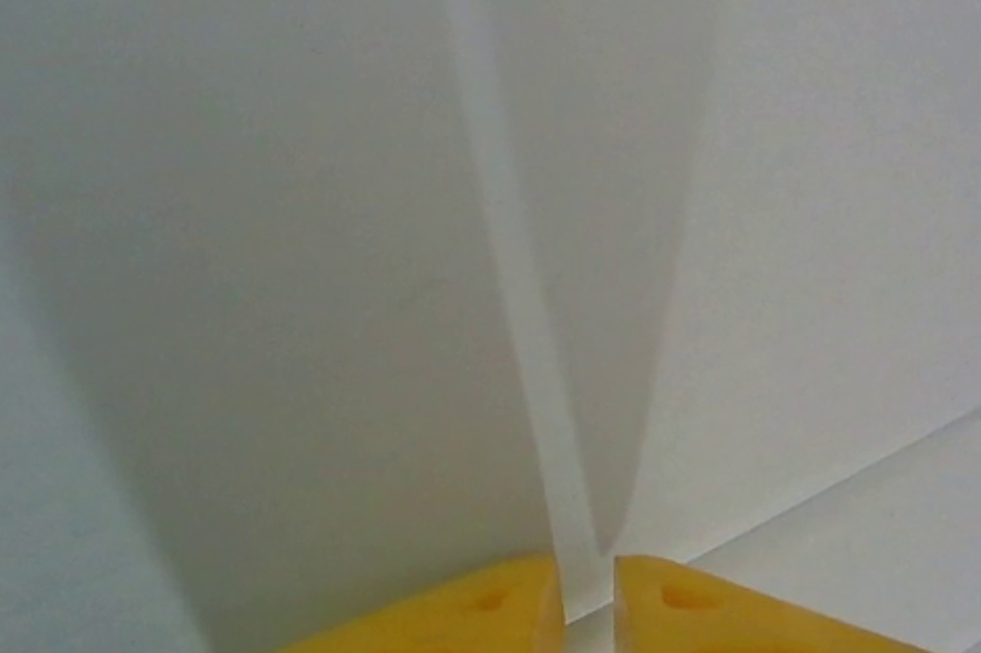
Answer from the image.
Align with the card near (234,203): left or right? My answer: left.
